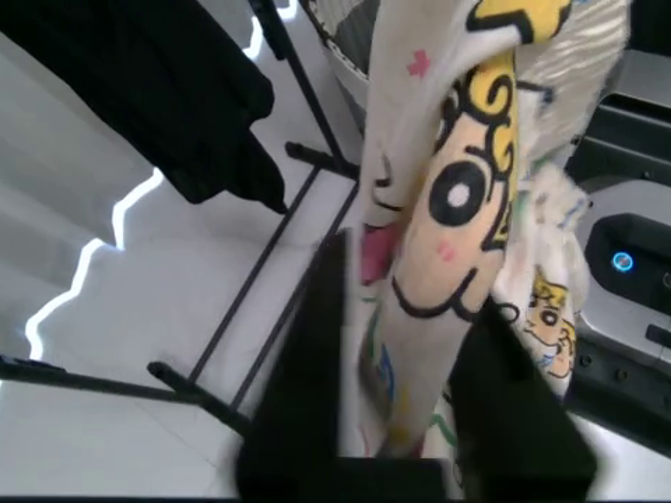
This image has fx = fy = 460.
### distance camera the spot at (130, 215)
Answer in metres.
approximately 1.4 metres

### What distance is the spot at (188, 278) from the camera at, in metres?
approximately 1.3 metres

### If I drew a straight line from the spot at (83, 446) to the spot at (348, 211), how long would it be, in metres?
approximately 0.9 metres

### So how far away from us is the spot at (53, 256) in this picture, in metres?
approximately 1.3 metres

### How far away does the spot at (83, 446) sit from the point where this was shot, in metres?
approximately 1.2 metres

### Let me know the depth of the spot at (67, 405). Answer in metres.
approximately 1.2 metres

